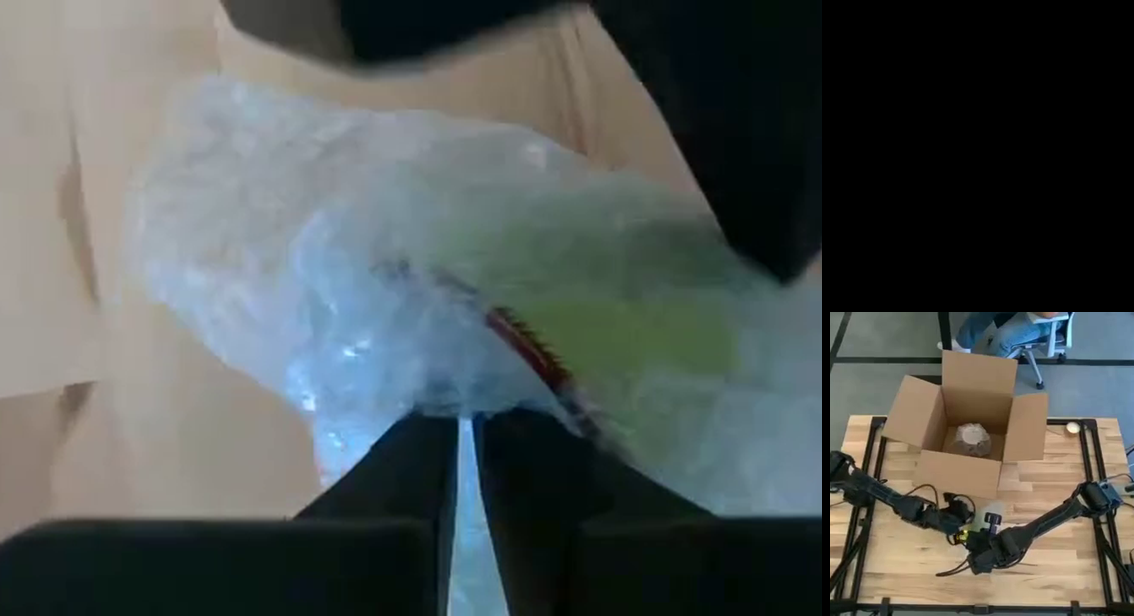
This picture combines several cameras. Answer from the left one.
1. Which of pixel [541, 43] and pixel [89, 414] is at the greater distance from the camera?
pixel [541, 43]
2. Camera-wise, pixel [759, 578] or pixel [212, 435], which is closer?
pixel [759, 578]
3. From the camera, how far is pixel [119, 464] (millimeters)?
154mm
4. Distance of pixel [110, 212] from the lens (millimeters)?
166mm
